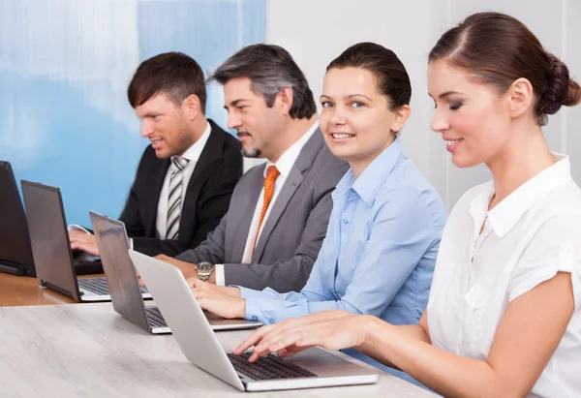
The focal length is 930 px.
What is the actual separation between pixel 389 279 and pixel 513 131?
2.13 feet

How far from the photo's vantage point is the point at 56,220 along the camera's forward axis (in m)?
2.76

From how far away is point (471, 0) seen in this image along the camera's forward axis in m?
5.10

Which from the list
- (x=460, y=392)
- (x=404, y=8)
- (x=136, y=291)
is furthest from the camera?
(x=404, y=8)

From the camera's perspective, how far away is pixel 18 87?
221 inches

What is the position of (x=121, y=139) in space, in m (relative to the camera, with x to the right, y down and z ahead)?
(-1.06, -0.37, 5.83)

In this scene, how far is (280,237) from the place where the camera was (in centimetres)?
317

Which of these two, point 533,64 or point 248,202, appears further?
point 248,202

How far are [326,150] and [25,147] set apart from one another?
302cm

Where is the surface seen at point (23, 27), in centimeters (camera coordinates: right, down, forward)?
(-161, -103, 562)

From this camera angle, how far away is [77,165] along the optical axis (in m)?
5.77

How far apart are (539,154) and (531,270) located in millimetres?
257

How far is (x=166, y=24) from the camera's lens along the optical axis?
230 inches

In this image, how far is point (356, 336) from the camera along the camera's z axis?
1.76 meters

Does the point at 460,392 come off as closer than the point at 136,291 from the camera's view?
Yes

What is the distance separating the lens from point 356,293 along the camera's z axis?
7.59 feet

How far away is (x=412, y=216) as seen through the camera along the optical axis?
242cm

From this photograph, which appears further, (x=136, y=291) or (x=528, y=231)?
(x=136, y=291)

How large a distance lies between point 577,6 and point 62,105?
3.06 m

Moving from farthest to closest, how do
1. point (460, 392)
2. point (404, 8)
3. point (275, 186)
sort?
point (404, 8) > point (275, 186) > point (460, 392)

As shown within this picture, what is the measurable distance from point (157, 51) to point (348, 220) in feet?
11.7

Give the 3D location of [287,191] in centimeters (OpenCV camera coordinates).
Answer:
(-1, -3, 317)

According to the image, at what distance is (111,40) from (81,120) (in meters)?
0.53
